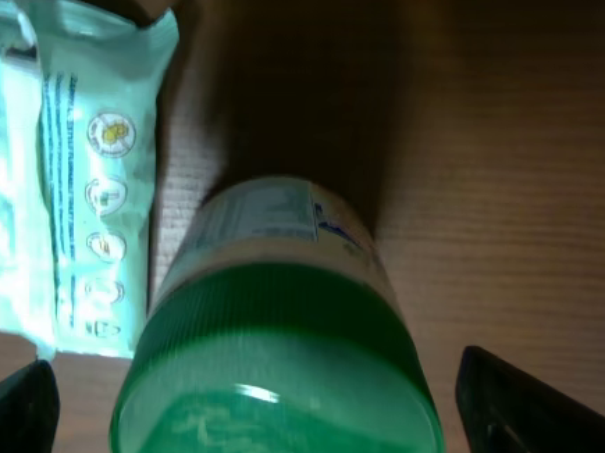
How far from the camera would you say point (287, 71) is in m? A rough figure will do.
~0.14 metres

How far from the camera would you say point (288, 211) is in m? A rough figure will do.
~0.12 metres

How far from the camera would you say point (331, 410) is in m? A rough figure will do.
~0.08 metres

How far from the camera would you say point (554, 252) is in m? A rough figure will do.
~0.17 metres

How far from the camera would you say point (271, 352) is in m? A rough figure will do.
~0.08 metres

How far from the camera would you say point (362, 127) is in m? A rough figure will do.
~0.15 metres

